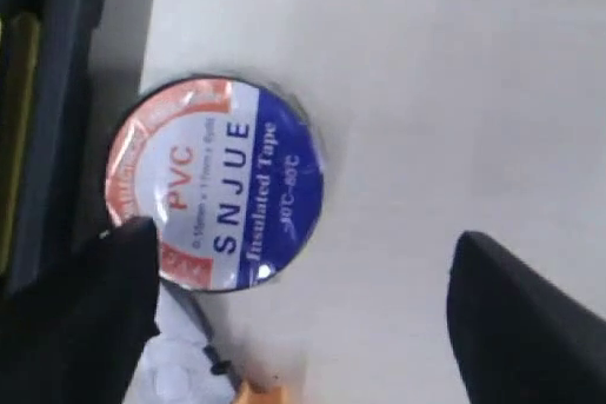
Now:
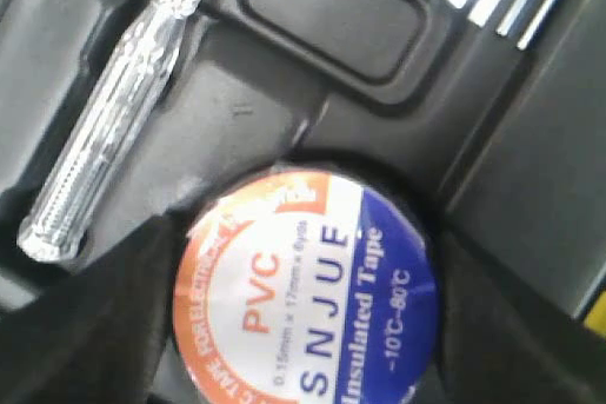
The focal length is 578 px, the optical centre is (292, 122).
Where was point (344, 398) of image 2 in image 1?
moved
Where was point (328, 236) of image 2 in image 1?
moved
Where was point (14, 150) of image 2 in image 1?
out of view
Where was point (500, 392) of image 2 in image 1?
on the gripper
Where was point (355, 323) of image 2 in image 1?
moved
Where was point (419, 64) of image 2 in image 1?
out of view
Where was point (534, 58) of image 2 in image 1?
out of view
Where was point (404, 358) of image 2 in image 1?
moved
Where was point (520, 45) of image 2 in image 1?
out of view
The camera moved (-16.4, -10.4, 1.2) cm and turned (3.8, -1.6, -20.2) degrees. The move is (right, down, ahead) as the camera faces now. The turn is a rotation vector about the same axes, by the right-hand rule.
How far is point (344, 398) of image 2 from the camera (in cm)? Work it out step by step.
Match in image 1: it moved, so can't triangulate
Depth ≈ 10.7 cm
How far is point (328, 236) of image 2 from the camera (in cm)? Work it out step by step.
Match in image 1: it moved, so can't triangulate
Depth ≈ 10.7 cm
